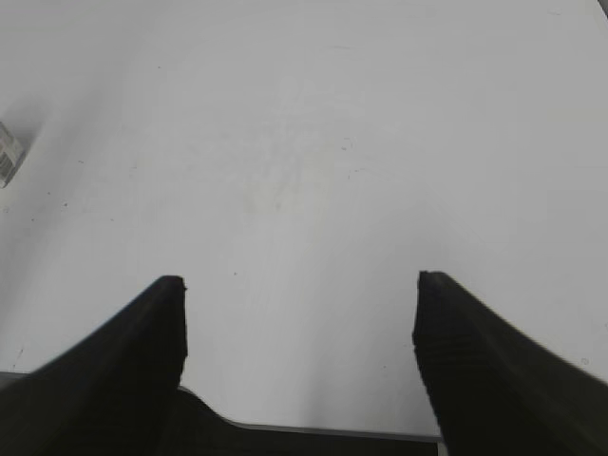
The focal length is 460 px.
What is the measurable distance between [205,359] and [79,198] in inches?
8.91

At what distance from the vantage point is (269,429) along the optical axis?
0.329 meters

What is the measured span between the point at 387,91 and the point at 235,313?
30.5 centimetres

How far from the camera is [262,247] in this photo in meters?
0.417

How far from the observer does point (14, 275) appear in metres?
0.420

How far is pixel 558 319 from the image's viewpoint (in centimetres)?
35.7

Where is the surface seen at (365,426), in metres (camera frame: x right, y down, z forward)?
(0.041, 0.148, 0.323)

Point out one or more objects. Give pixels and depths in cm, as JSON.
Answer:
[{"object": "bottle", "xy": [9, 154], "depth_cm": 48.1}]

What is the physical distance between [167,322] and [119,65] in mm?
581

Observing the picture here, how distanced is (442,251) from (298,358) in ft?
0.498

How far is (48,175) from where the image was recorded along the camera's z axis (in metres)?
0.494

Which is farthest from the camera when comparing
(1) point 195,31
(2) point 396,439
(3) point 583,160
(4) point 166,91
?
(1) point 195,31

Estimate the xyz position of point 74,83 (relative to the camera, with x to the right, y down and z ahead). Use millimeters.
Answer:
(-289, -160, 588)

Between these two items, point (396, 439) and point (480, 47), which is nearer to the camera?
point (396, 439)

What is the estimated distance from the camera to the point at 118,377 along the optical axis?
0.080m

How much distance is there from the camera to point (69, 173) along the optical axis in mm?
493

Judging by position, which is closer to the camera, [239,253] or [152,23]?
[239,253]

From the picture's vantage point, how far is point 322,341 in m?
0.361
